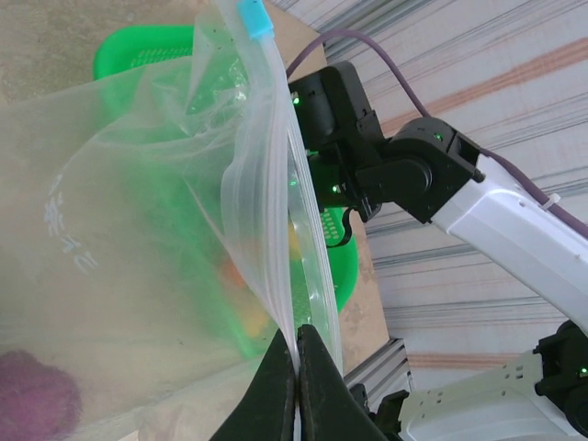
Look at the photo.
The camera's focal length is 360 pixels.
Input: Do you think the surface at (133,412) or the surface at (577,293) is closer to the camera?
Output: I'd say the surface at (577,293).
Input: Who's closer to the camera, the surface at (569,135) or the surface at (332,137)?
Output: Should be the surface at (332,137).
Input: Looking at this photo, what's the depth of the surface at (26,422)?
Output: 27.2 cm.
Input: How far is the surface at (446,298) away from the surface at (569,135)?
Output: 37.2 cm or so.
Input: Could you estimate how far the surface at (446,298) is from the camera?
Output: Roughly 74.6 cm.
